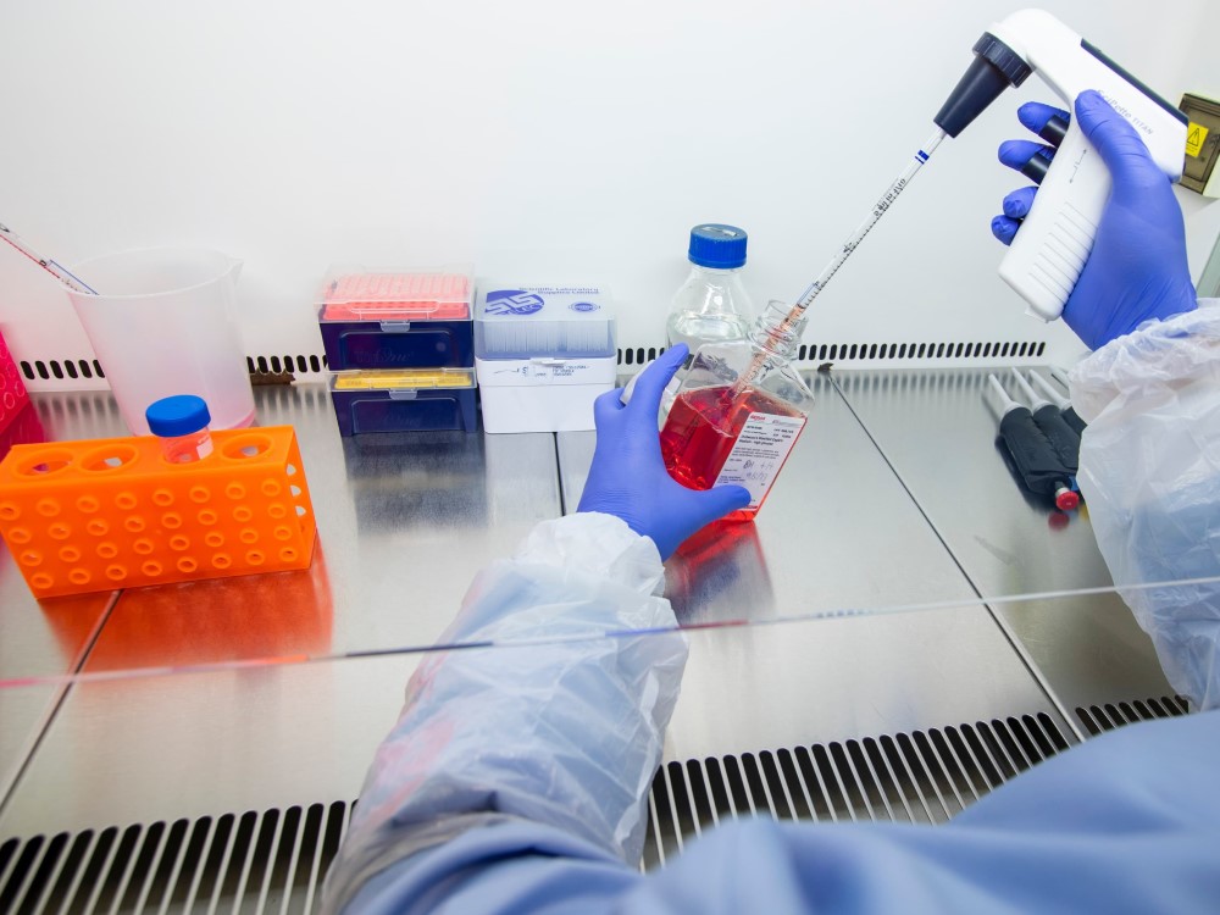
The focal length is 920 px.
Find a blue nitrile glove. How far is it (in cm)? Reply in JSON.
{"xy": [1124, 229], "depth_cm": 56.8}
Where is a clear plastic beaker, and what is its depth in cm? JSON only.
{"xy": [166, 331], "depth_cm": 62.2}
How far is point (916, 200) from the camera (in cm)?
73.2
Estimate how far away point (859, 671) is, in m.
0.522
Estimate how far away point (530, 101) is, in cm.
65.5
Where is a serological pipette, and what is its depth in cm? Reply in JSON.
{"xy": [846, 253], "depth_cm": 65.3}
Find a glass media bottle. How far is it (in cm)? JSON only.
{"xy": [739, 411], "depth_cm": 60.5}
